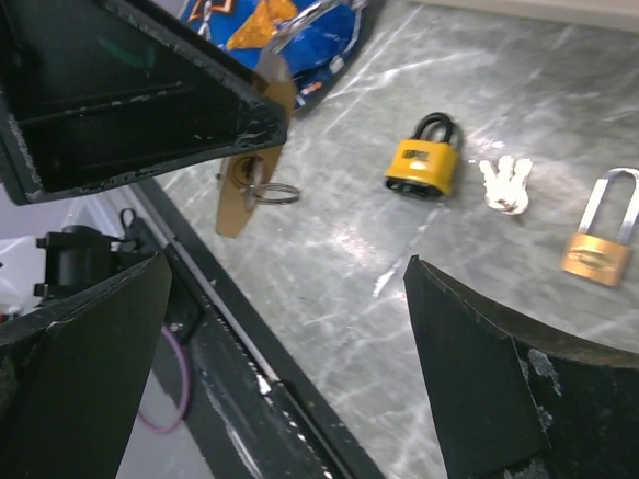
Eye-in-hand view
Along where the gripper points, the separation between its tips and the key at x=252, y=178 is 0.032 m.
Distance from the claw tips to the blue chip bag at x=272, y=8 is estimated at 0.388 m.
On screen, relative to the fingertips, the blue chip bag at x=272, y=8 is higher.
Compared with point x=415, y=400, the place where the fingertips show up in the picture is higher.
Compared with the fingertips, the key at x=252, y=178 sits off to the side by 0.013 m left.
